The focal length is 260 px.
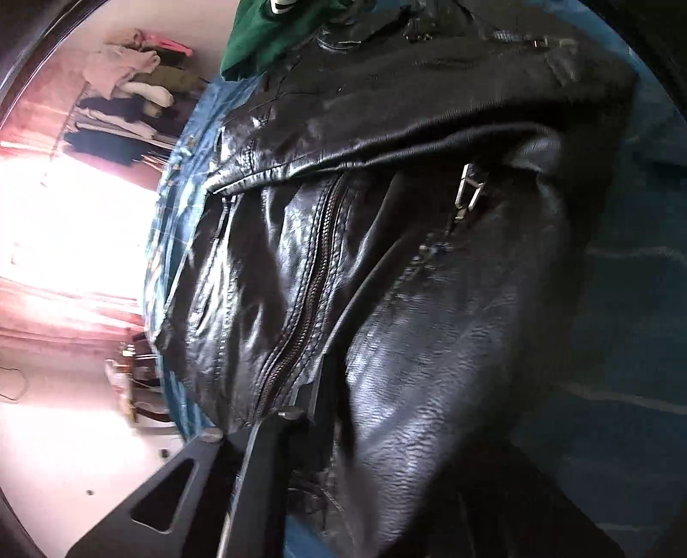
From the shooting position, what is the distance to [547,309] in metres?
0.069

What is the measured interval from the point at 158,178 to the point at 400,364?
74.34 inches

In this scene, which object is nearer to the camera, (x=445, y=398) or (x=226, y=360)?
(x=445, y=398)

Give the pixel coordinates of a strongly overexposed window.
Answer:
[77,231]

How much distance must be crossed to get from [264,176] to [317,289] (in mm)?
113

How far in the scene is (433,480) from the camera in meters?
0.073

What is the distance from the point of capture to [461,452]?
73mm

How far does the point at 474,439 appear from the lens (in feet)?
0.237

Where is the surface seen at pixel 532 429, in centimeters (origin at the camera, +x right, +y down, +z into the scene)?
(6.2, 4.6, 6.2)

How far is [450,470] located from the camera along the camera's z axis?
72 mm

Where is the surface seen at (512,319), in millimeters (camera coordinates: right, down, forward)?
(57, 9, 77)

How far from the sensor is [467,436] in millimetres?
74

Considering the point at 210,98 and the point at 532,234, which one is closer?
the point at 532,234

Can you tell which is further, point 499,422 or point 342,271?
point 342,271

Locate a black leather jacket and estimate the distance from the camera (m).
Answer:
(385, 265), 0.119 m

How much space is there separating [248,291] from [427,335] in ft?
0.435

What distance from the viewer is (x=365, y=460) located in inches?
3.67

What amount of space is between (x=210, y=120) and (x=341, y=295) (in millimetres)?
638

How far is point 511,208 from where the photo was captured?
89 millimetres
